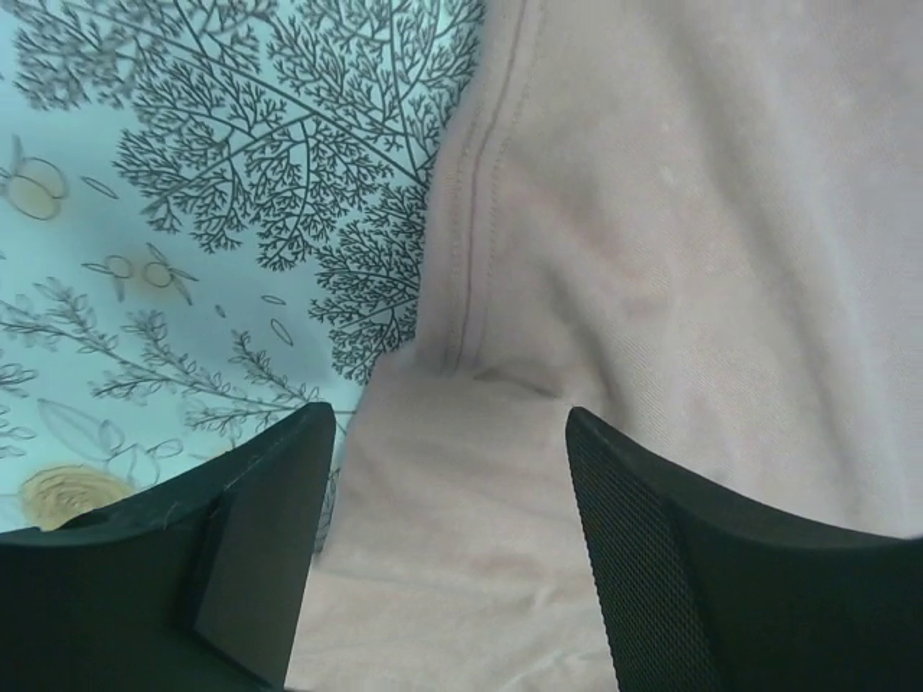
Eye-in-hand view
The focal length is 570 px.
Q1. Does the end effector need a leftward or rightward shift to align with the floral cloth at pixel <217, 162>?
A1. left

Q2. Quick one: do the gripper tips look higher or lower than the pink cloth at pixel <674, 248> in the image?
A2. lower

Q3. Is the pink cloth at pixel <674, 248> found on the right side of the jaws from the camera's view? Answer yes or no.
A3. yes

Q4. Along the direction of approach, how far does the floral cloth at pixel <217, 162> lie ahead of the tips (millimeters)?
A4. approximately 31 mm

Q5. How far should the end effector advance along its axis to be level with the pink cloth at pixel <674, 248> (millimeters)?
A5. approximately 32 mm

